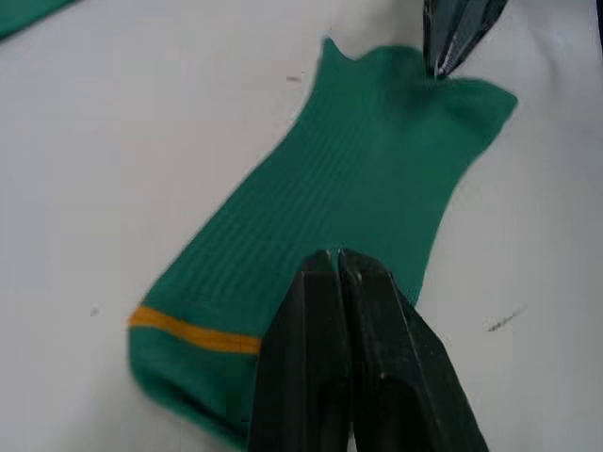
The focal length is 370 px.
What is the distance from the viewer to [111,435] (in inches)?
3.56

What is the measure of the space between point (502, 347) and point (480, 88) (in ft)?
0.44

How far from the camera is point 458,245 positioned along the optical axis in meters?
0.14

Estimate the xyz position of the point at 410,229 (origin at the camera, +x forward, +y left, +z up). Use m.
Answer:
(0.136, -0.040, -0.001)

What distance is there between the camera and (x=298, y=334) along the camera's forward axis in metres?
0.06

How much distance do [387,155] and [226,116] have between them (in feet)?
0.24

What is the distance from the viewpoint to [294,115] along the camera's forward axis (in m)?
0.17

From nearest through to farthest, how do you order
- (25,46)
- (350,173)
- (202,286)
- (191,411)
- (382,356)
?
(382,356) < (191,411) < (202,286) < (350,173) < (25,46)

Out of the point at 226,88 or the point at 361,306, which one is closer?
the point at 361,306

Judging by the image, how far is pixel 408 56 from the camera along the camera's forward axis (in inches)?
8.11

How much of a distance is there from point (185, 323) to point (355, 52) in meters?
0.17

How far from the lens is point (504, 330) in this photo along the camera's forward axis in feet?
0.39

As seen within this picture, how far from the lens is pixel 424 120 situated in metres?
0.17

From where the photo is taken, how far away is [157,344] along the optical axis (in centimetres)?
9.9

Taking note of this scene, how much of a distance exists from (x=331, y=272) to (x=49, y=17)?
24.9cm

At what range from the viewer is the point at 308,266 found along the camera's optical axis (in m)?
0.08

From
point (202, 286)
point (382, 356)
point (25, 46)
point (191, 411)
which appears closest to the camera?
point (382, 356)

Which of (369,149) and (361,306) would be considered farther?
(369,149)

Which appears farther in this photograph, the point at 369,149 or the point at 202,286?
the point at 369,149

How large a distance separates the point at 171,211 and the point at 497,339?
0.12m

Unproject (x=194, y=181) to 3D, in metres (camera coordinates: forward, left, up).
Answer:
(0.144, 0.040, 0.017)

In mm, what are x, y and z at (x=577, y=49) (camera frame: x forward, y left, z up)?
(238, -178, 113)

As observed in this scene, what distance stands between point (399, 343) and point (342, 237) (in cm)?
7.0
